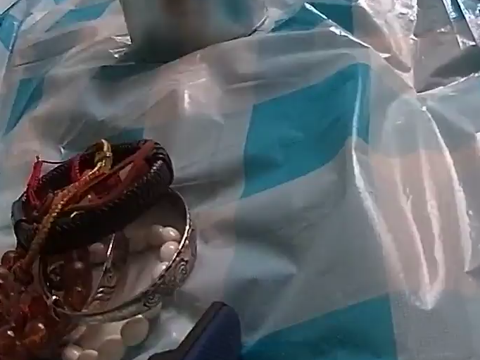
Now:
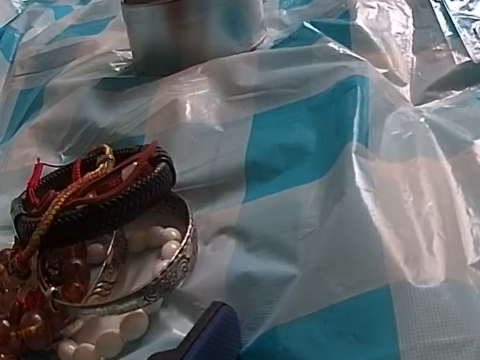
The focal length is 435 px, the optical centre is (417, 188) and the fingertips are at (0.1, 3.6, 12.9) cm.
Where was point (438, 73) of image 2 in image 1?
[442, 58]
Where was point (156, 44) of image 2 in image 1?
[154, 30]
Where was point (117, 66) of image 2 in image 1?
[116, 53]
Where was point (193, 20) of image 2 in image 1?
[192, 5]
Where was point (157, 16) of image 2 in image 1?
[154, 3]
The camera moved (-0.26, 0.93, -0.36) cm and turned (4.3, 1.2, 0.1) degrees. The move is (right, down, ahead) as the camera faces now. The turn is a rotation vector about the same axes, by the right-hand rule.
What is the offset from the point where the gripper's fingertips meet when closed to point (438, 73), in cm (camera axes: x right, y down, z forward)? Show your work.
Match in image 1: (442, 58)
Lens distortion: too large to triangulate
Depth by eye ≈ 21.2 cm
Right of the camera = (x - centre x) * depth / focal length = (438 - 417) * 21.2 / 435 = 1.0 cm
Down from the camera = (y - centre y) * depth / focal length = (73 - 188) * 21.2 / 435 = -5.6 cm
Offset = (right, down, depth) - fingertips = (1.0, -5.6, 21.2) - (0.1, 3.6, 12.9) = (0.9, -9.2, 8.3) cm
Between the fingers? no
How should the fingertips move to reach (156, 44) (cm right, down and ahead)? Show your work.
Match in image 1: (154, 30)
Lens distortion: too large to triangulate
Depth by eye ≈ 21.6 cm
Right of the camera ≈ -15.7 cm
Down from the camera ≈ -8.6 cm
Offset = (right, down, depth) - fingertips = (-15.7, -8.6, 21.6) - (0.1, 3.6, 12.9) = (-15.8, -12.2, 8.7) cm
Between the fingers? no
